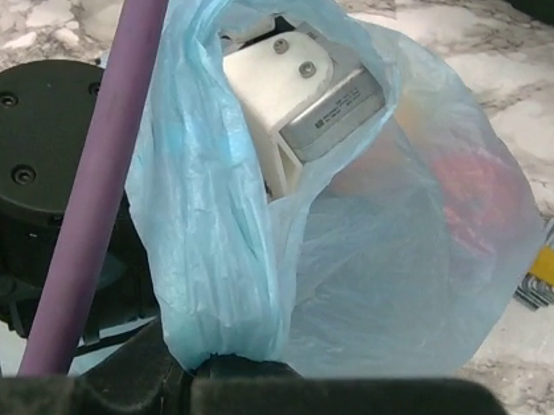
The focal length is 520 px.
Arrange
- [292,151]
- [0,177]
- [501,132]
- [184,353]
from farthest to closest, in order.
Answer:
1. [501,132]
2. [292,151]
3. [0,177]
4. [184,353]

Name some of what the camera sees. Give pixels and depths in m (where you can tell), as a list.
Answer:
- blurred reddish fruit (476, 187): 0.259 m
- translucent light-blue plastic bag (395, 299)

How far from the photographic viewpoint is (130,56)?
0.093 m

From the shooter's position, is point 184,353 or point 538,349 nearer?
point 184,353

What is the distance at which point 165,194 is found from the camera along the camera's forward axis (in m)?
0.098

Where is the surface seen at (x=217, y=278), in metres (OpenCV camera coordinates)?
(-0.011, 0.013, 0.091)

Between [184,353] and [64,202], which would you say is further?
[64,202]

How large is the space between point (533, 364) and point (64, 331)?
0.332 m

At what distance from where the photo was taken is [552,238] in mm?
361

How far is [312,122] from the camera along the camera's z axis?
0.187m

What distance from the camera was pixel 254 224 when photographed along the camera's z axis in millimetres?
98

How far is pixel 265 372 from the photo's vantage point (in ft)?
0.259

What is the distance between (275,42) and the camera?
7.61 inches

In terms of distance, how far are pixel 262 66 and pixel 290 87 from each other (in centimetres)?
1.4

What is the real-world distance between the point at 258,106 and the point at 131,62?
0.096m

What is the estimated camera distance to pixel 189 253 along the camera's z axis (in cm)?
9.3

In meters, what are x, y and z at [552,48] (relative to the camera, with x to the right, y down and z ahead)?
(0.207, -0.120, 0.414)
